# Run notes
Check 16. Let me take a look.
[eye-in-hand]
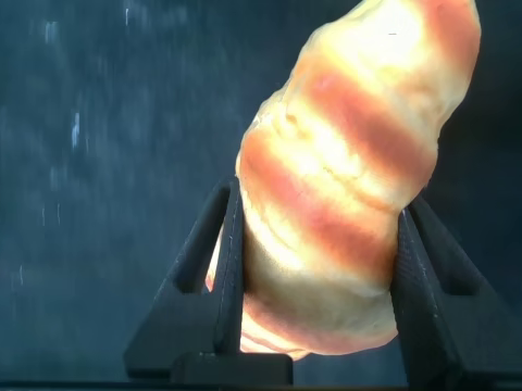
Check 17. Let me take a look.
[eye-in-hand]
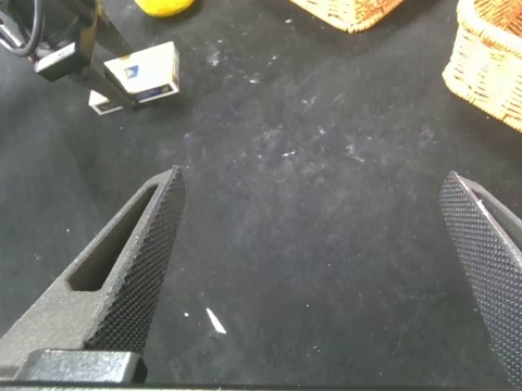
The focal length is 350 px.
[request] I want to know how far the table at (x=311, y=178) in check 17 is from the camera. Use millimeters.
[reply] 292 mm
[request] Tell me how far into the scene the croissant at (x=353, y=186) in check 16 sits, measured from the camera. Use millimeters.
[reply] 85 mm
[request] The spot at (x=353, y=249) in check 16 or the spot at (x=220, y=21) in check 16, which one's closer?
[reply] the spot at (x=353, y=249) in check 16
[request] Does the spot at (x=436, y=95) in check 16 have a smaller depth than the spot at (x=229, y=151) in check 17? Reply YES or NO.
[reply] YES
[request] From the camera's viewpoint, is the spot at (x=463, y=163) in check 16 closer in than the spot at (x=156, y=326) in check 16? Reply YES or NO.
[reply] NO
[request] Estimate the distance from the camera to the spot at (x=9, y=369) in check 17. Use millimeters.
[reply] 64 mm
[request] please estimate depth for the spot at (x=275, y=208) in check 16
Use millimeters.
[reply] 93 mm
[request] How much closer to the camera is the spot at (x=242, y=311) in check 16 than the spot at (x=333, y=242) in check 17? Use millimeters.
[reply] 154 mm
